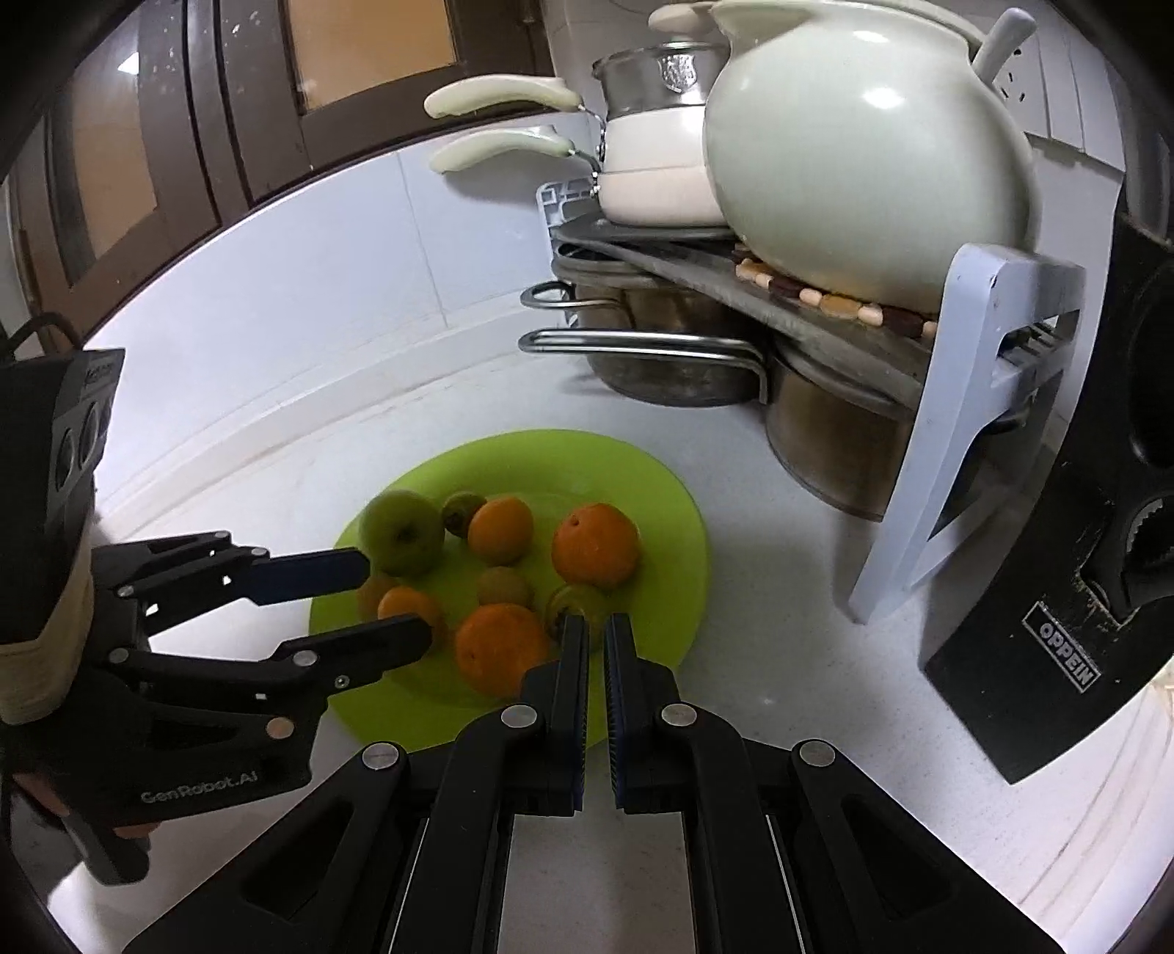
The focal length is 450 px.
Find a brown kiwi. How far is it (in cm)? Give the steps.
Location: (502, 588)
Endpoints: (476, 586), (530, 586)
Apparent size = 530 - 476 = 54 px
Real size ~ 2.5 cm
Distance from the camera = focal length * real size / apparent size = 450 * 2.5 / 54 = 20.8 cm
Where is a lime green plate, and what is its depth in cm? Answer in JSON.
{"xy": [660, 529], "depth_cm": 22.9}
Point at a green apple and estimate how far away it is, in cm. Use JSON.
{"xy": [399, 531], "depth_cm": 22.0}
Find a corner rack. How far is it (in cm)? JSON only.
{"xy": [953, 411], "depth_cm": 9.3}
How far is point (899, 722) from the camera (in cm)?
14.6
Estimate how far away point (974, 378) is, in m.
0.085
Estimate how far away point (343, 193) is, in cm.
30.1
